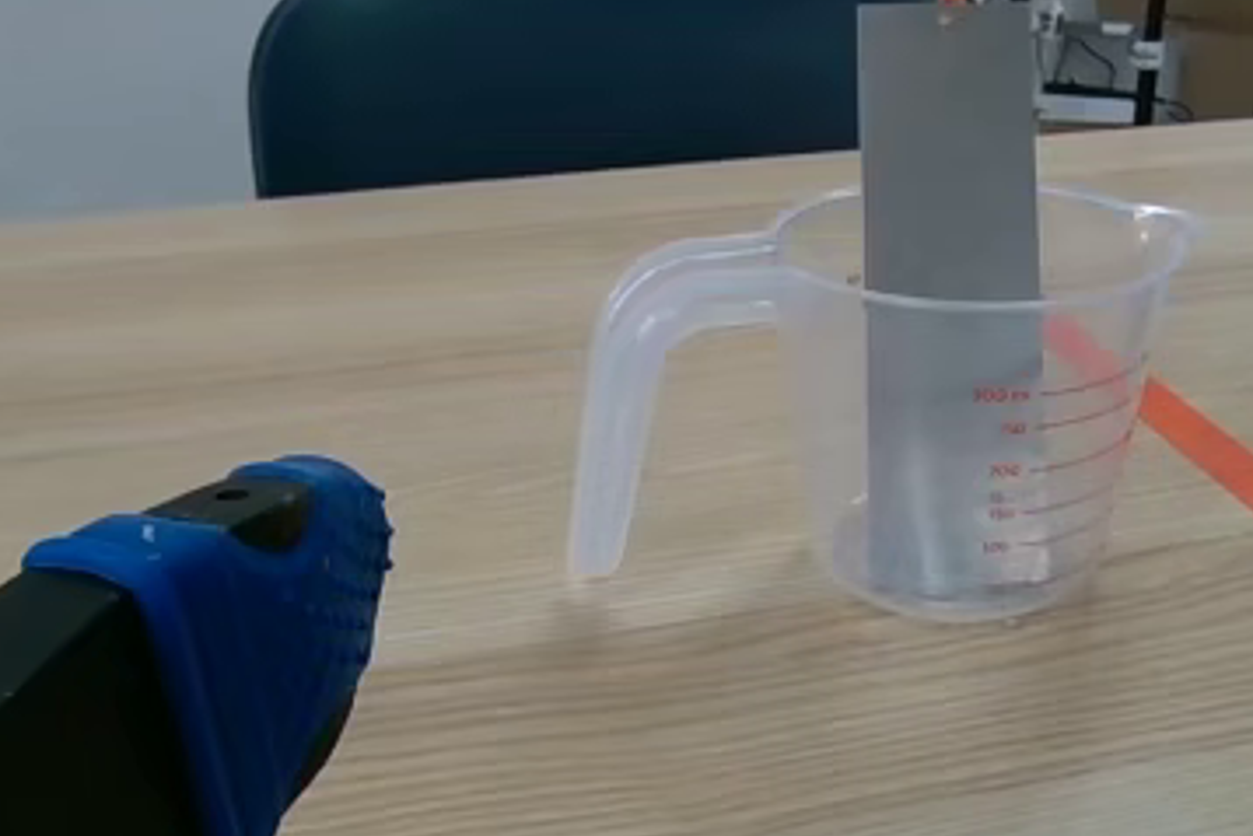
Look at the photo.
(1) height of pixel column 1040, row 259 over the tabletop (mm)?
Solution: 72
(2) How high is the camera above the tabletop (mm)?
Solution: 188
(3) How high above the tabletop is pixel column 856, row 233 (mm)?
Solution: 77
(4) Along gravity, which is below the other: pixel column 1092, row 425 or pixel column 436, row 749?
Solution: pixel column 436, row 749
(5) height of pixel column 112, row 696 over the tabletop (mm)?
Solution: 133
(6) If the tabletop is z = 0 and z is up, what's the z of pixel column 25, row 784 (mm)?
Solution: 134
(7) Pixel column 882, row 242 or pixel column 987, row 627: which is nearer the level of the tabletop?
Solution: pixel column 987, row 627
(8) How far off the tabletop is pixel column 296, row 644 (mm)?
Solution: 124
